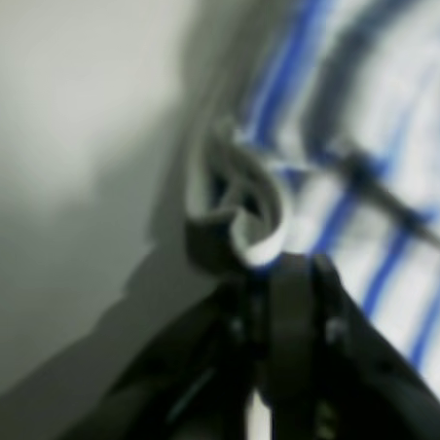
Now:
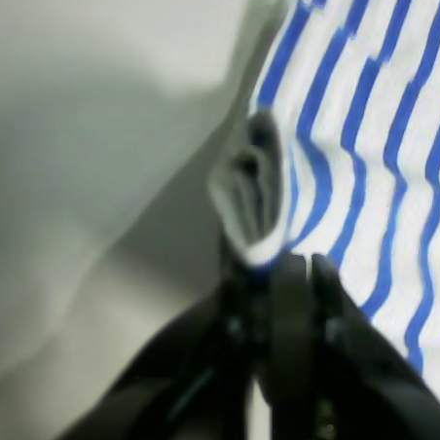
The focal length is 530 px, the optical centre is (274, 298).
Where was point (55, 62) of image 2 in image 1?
out of view
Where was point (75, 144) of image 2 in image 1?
out of view
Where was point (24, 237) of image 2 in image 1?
out of view
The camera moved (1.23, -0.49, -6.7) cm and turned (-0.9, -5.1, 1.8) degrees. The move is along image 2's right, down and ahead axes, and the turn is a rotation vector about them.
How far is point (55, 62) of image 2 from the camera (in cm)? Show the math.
Match in image 1: out of view, so can't triangulate
Estimated depth ≈ 18.7 cm
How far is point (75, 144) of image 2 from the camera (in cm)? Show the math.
Match in image 1: out of view, so can't triangulate
Estimated depth ≈ 18.7 cm
